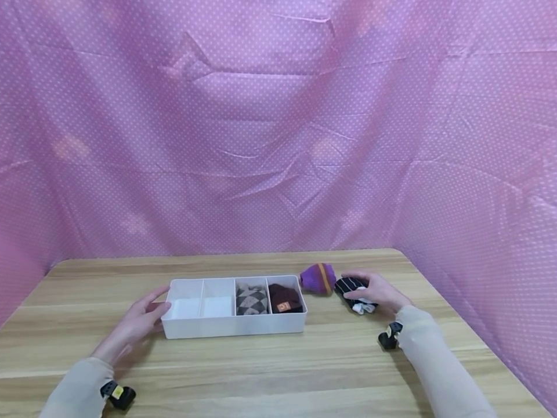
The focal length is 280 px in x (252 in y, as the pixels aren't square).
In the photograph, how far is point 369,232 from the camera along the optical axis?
2.816ft

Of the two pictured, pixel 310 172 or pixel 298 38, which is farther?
pixel 310 172

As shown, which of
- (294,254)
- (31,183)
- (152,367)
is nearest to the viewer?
(152,367)

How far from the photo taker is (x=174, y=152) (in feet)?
2.161

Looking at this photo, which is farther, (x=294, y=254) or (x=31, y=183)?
(x=294, y=254)

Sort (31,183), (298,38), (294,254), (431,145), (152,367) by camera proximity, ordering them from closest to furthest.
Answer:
(152,367), (298,38), (31,183), (431,145), (294,254)

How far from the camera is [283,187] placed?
0.742 metres

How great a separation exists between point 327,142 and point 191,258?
0.516m

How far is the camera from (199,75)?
1.809 feet

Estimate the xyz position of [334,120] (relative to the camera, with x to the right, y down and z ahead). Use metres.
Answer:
(0.133, -0.235, 0.685)

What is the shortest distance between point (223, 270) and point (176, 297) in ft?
0.465

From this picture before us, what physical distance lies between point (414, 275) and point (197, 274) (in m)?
0.577

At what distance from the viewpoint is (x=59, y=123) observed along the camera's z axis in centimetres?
56.8

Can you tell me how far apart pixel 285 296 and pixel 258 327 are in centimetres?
8.8

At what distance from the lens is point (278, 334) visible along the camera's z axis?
0.590 metres

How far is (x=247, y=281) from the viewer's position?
0.651 m

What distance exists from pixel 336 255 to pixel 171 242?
1.588 feet

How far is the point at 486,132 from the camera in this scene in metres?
0.655

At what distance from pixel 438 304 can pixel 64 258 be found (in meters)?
0.992

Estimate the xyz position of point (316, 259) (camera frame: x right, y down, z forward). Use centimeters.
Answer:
(11.0, 16.2, 81.5)

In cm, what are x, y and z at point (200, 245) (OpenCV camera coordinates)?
(-22.9, 11.9, 79.8)

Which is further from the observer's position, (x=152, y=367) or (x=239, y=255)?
(x=239, y=255)

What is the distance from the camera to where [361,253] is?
0.864 m
